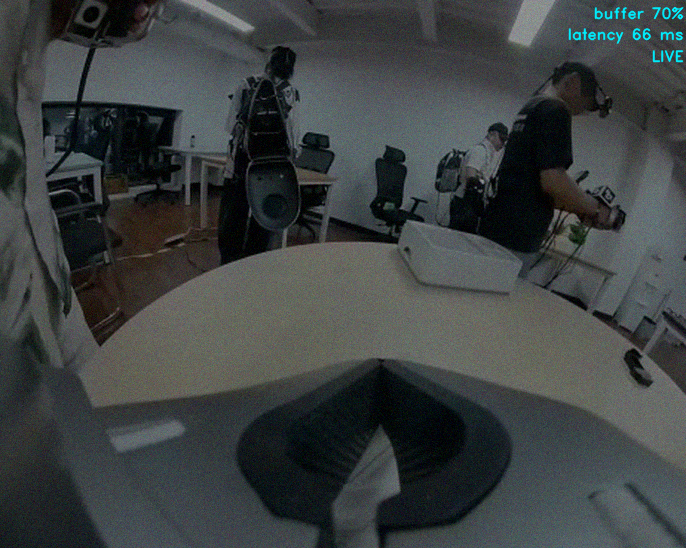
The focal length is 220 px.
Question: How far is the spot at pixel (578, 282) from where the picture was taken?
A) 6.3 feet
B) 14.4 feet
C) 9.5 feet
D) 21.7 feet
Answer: A

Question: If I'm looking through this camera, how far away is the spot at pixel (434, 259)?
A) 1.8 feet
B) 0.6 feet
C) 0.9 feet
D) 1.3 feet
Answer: D

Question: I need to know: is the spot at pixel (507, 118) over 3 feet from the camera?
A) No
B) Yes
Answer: B

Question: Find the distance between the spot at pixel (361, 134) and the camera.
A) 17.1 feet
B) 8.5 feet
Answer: B

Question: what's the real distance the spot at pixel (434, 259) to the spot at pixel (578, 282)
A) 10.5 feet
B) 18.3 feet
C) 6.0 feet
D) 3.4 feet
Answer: A

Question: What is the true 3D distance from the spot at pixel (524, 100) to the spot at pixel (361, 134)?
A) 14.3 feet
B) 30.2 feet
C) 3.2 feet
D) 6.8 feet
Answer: D

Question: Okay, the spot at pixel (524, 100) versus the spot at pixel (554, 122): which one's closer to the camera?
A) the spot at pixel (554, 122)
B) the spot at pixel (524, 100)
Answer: A

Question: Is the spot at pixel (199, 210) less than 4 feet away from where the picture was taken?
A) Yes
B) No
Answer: B

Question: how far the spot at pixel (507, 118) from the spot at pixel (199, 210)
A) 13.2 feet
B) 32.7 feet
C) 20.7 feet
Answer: A

